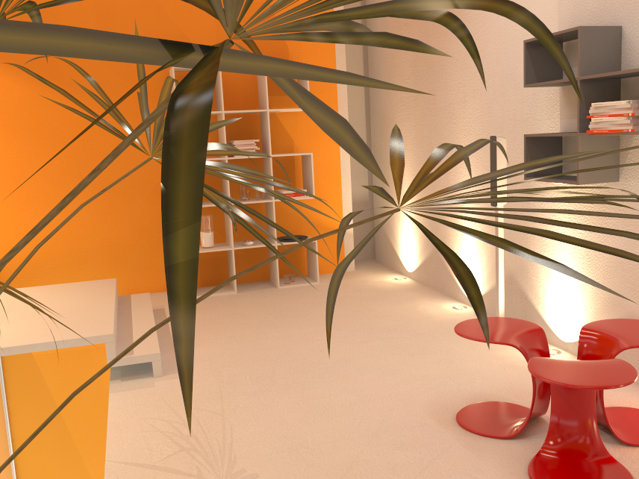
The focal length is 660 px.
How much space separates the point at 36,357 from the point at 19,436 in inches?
29.2

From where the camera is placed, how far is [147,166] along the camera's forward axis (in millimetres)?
5979

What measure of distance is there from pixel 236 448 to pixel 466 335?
116cm

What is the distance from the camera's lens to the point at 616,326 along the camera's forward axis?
2994 mm

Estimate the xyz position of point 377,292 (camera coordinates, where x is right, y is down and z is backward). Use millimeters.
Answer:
(500, 461, -5714)

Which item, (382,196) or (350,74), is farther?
(382,196)

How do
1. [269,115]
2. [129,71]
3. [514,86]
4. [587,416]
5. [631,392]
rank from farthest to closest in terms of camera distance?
[269,115], [129,71], [514,86], [631,392], [587,416]

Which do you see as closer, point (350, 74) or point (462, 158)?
point (350, 74)

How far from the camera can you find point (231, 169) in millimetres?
1868

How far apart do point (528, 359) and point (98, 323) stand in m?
2.56

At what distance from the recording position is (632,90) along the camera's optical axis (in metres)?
3.29

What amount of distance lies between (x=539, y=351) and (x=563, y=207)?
125 centimetres

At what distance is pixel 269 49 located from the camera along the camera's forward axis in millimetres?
6141

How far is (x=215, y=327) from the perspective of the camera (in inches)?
194

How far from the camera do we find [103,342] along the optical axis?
12.6 feet

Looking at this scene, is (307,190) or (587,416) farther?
(307,190)

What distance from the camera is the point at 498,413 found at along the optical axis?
3174 millimetres

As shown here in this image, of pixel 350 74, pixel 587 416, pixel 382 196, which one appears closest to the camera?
pixel 350 74

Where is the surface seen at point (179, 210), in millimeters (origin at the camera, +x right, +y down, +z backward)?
(-58, -12, -276)

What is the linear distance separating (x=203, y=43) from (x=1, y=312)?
2.92 meters

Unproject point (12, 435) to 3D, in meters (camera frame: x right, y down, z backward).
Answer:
(-2.75, 1.75, -5.97)

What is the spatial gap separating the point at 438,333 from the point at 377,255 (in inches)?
100

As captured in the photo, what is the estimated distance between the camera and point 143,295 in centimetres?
542
